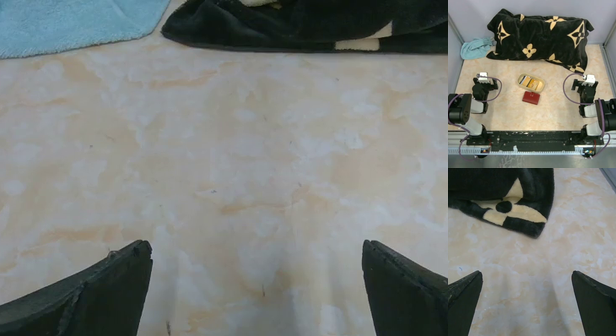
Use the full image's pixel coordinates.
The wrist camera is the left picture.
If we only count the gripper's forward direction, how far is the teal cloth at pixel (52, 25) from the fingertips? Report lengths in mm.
Approximately 264 mm.
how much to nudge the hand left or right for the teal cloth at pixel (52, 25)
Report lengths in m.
Looks like 0.191 m to the left.
